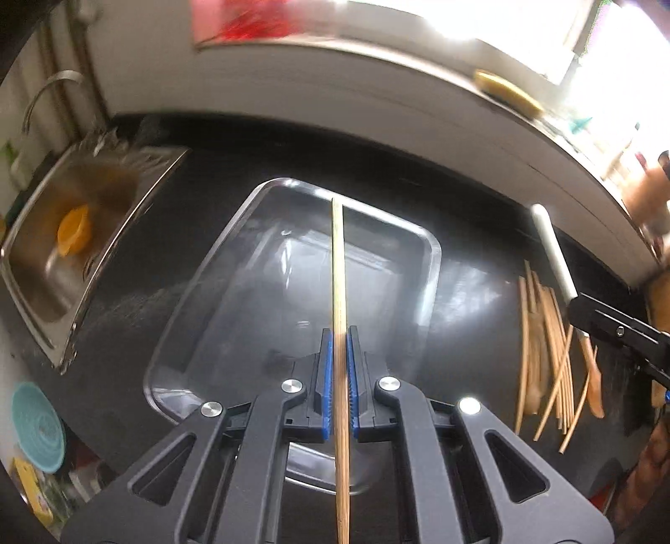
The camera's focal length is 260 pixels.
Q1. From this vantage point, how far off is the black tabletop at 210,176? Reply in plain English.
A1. The distance between the lens and the black tabletop at 210,176 is 32.9 cm.

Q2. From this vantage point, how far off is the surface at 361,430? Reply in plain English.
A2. The distance between the lens and the surface at 361,430 is 6.7 cm.

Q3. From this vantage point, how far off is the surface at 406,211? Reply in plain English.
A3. The distance between the lens and the surface at 406,211 is 34.3 cm.

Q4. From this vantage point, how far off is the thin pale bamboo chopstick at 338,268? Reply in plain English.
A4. The distance between the lens and the thin pale bamboo chopstick at 338,268 is 14.5 cm.

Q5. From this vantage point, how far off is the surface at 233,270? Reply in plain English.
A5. The distance between the lens and the surface at 233,270 is 25.9 cm.

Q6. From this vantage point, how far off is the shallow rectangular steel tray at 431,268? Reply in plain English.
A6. The distance between the lens and the shallow rectangular steel tray at 431,268 is 24.6 cm.

